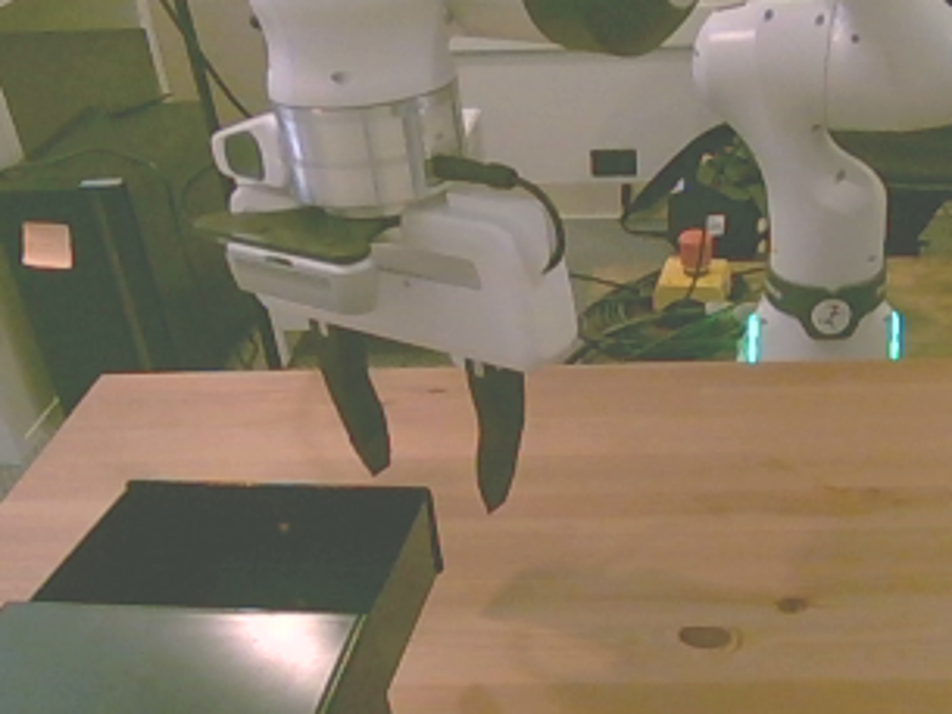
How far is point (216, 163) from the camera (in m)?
0.605
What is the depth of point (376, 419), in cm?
68.8
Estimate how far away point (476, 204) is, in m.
0.558
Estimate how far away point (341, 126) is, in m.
0.536
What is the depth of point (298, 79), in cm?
53.3
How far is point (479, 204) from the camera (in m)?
0.558
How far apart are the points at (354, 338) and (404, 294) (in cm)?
7.6
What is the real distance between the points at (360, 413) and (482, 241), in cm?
16.9
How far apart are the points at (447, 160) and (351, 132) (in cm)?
4.6
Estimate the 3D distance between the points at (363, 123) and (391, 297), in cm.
9.4
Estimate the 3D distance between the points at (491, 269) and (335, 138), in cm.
8.8
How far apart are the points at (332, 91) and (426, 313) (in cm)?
11.2
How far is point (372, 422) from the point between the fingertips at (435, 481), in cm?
4.9
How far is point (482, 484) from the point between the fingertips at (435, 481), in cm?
5.1
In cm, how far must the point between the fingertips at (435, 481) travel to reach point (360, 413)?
5.6
